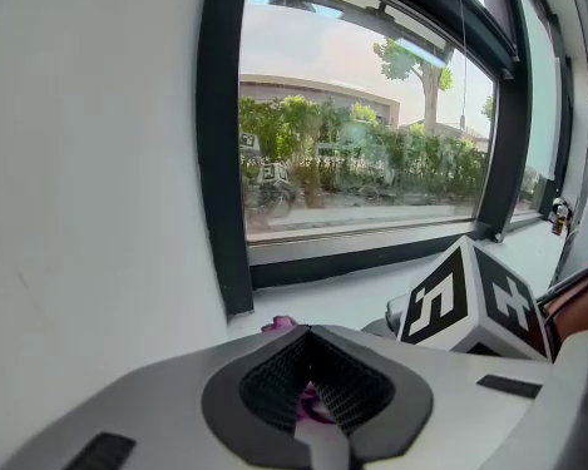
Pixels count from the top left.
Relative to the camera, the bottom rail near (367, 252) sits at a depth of 14.3 inches.
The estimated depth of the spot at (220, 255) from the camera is 8.9 inches.
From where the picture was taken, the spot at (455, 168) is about 18.5 inches away.
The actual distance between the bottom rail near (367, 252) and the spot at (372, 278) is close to 2.2 inches.
